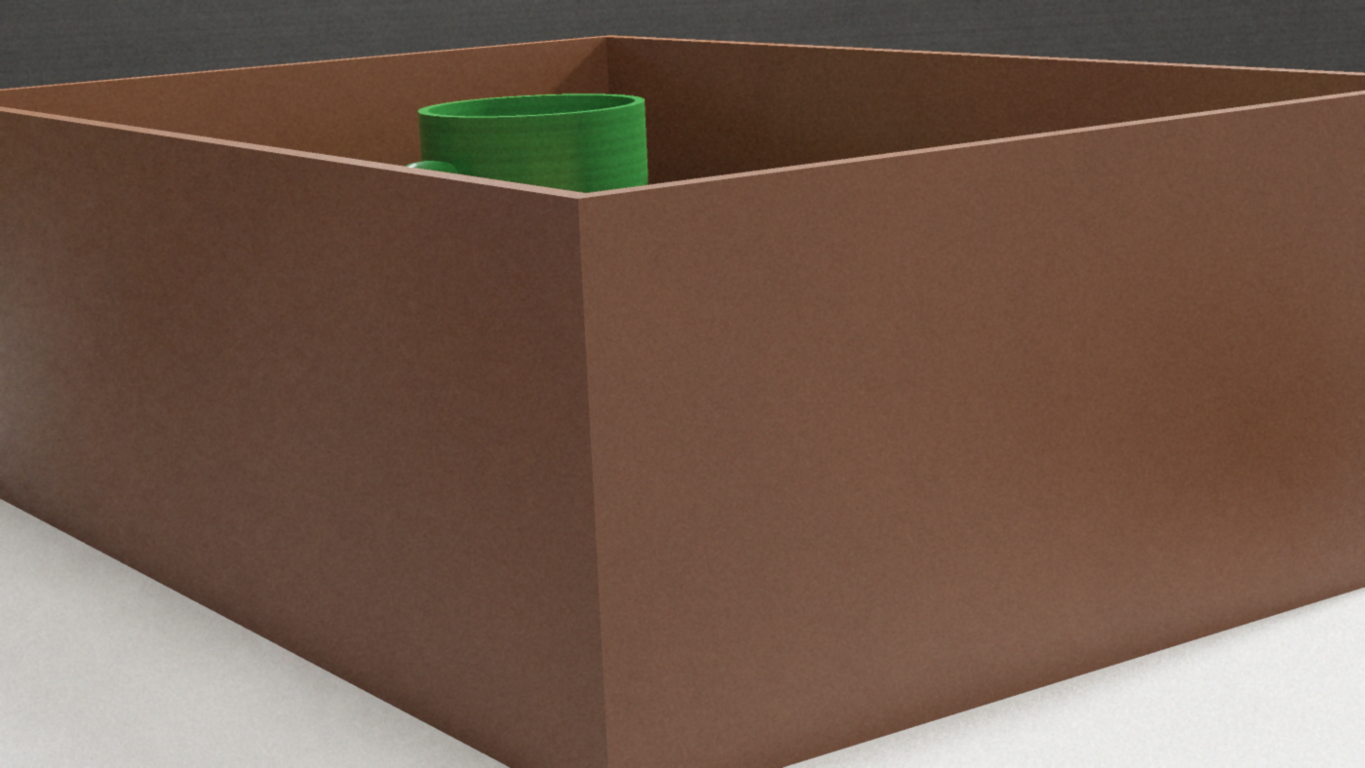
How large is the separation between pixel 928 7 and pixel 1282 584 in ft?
2.15

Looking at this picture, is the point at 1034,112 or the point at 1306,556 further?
the point at 1034,112

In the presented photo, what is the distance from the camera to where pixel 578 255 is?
0.43 m

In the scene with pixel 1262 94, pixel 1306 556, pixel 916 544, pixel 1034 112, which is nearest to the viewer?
pixel 916 544

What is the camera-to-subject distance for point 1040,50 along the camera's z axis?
118.6 centimetres

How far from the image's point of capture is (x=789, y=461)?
469 millimetres

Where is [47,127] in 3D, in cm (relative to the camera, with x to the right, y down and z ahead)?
(-17.2, -6.9, 64.4)

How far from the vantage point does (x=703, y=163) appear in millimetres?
837

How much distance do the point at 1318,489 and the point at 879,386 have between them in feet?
0.46

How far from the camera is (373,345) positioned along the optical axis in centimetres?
50.6

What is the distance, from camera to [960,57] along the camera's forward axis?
71.9 centimetres

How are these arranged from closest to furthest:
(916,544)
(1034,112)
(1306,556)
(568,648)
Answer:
(568,648), (916,544), (1306,556), (1034,112)

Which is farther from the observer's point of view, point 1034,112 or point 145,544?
point 1034,112

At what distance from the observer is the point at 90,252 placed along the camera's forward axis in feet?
2.08

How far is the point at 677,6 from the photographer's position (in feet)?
3.78

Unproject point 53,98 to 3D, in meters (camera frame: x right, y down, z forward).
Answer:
(-0.200, -0.091, 0.757)

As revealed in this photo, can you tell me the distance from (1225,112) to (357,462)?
20.6 cm

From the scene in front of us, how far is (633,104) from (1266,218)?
10.49 inches

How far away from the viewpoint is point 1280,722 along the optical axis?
492mm

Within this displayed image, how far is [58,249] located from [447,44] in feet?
1.66

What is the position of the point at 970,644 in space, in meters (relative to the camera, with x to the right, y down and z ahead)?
(0.061, 0.055, 0.505)

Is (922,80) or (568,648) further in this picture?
(922,80)

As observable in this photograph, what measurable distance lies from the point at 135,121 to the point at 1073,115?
0.998 feet
